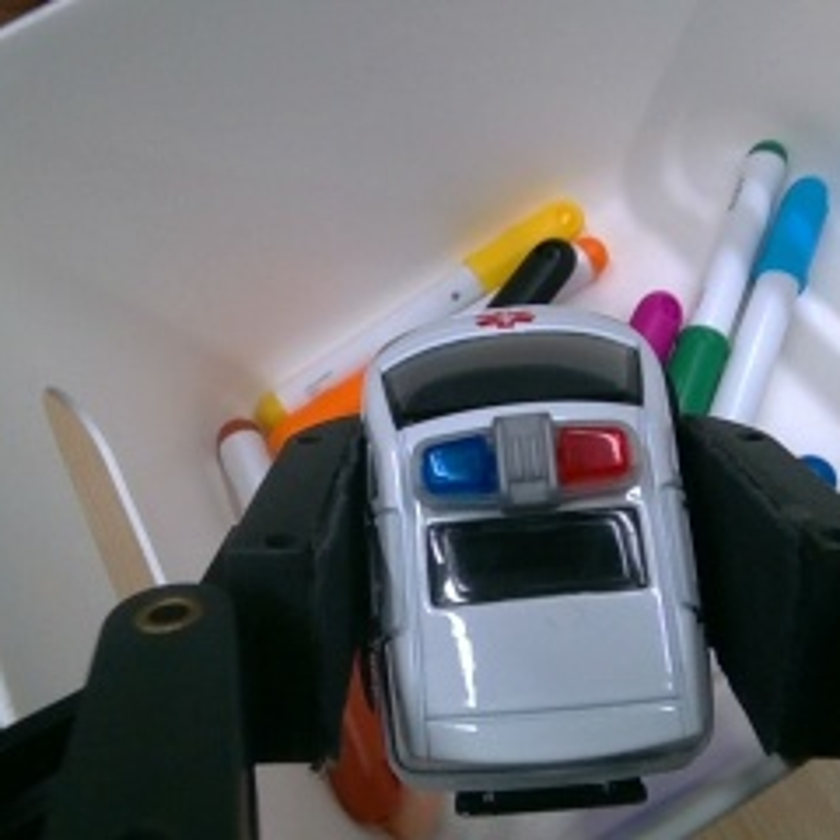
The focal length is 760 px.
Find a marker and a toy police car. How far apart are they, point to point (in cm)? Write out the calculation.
Marker: pixel (782, 281), depth ≈ 24.9 cm
Toy police car: pixel (544, 680), depth ≈ 8.0 cm
Difference across the image ≈ 12.1 cm
Depth difference = 24.9 - 8.0 = 16.9 cm
Total distance = √(difference across the image² + depth difference²) = √(12.1² + 16.9²) = 20.8 cm
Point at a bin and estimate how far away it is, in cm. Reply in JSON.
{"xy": [183, 176], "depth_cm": 19.4}
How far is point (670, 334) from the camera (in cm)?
24.8
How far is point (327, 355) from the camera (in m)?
0.267
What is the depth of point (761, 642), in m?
0.078
